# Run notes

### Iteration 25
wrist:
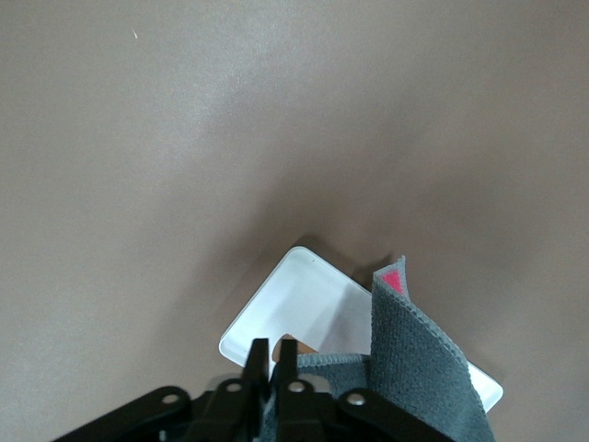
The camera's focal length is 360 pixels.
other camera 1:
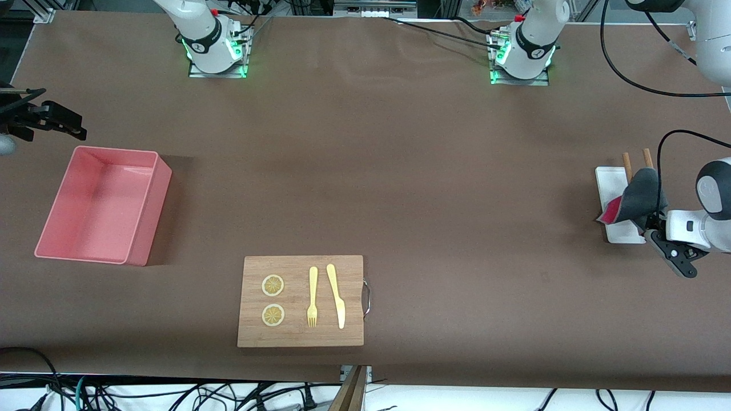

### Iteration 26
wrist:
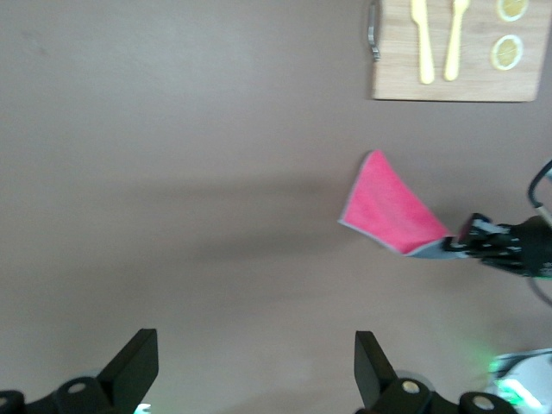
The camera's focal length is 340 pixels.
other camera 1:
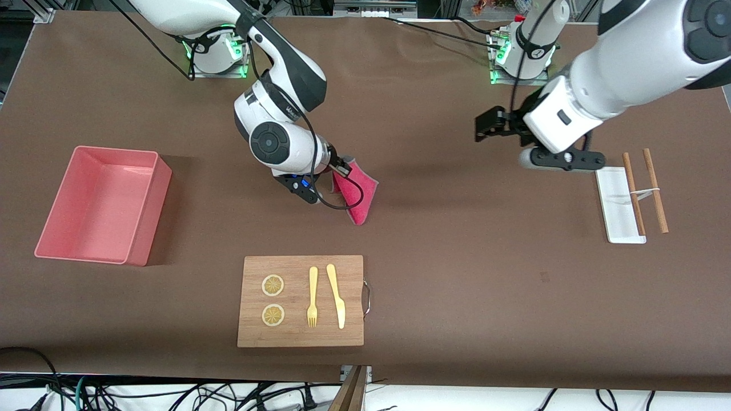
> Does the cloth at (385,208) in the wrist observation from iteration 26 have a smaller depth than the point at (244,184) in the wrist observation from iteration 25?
no
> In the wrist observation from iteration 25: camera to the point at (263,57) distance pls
approx. 9 inches
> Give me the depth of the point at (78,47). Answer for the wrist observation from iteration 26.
approx. 19 inches
